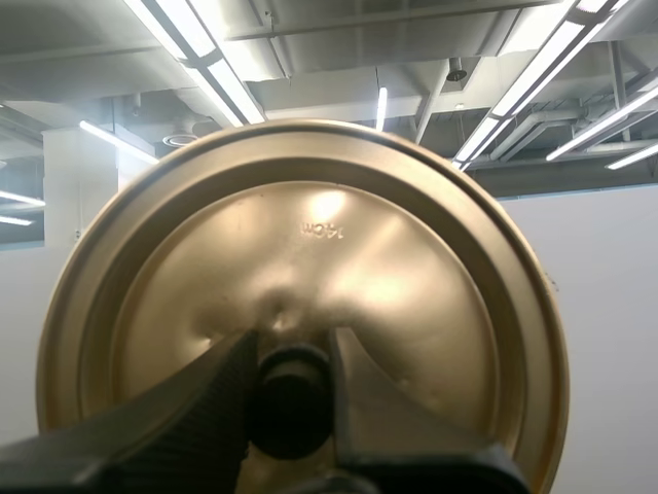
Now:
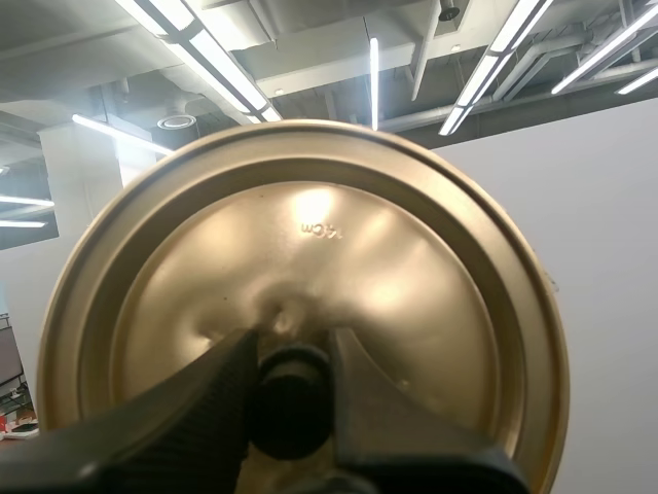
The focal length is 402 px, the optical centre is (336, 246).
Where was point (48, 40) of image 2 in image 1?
[70, 49]
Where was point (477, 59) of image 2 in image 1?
[479, 119]
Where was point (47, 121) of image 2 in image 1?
[54, 123]
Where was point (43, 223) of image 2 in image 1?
[30, 222]
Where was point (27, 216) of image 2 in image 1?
[15, 213]
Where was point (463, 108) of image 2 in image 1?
[461, 163]
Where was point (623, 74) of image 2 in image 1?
[614, 151]
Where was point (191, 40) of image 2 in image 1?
[209, 67]
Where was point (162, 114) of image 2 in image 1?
[169, 132]
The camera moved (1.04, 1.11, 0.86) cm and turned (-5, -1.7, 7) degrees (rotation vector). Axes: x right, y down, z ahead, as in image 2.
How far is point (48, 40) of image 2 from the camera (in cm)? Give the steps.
Match in image 1: (70, 49)
Lens distortion: small
Corrected for the turn = (70, 49) rotated by (5, 1.7, -7) degrees = (51, 43)
Disparity in x = 51 - 48 = 3 px, too small to triangulate
Depth by eye: about 219.1 cm
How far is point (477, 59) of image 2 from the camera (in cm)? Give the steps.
Match in image 1: (479, 119)
Lens distortion: small
Corrected for the turn = (479, 119) rotated by (5, 1.7, -7) degrees = (478, 59)
Disparity in x = 478 - 477 = 1 px, too small to triangulate
Depth by eye: about 456.1 cm
